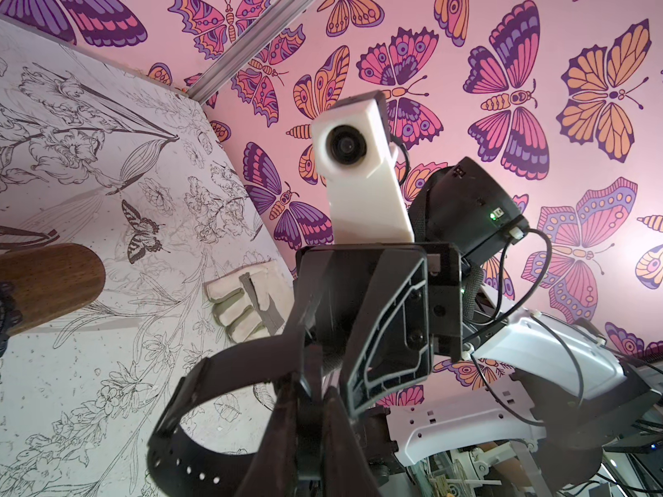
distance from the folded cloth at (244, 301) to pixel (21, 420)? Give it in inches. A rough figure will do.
12 inches.
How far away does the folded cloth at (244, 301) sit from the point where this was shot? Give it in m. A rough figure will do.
0.49 meters.
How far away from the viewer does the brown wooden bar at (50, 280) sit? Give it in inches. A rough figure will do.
7 inches.
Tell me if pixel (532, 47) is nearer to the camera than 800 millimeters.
Yep.
